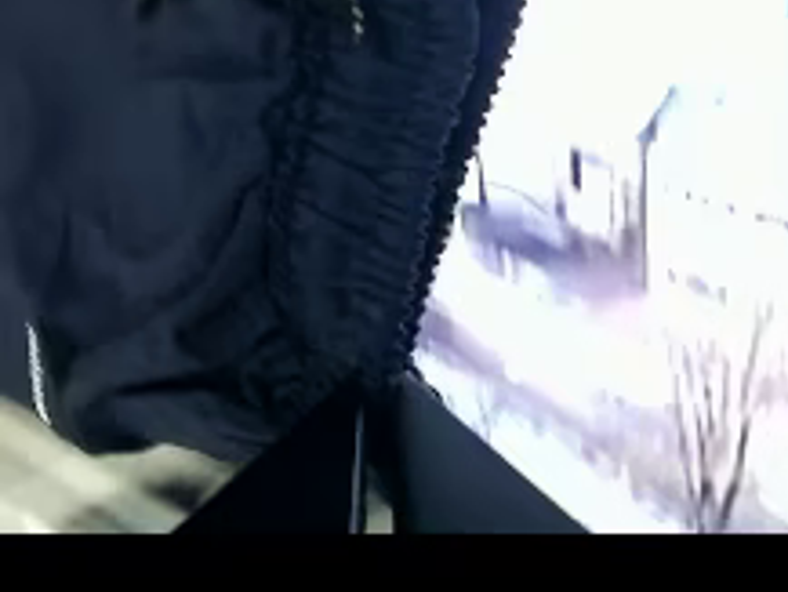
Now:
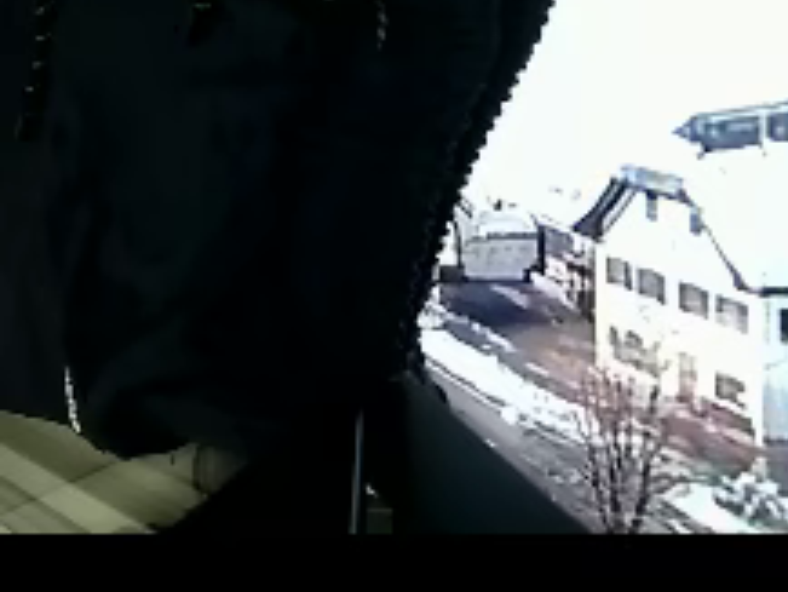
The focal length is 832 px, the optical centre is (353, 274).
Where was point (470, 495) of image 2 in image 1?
on the gripper
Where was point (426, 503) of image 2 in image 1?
on the gripper
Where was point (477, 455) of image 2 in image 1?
on the gripper
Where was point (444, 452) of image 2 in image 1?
on the gripper
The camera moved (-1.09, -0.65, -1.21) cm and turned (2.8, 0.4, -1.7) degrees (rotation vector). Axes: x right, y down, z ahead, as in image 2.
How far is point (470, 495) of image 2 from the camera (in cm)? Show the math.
In image 1: it moves with the camera, so can't triangulate
Estimated depth: about 11.1 cm
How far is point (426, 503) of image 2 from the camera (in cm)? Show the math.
In image 1: it moves with the camera, so can't triangulate
Estimated depth: about 11.7 cm
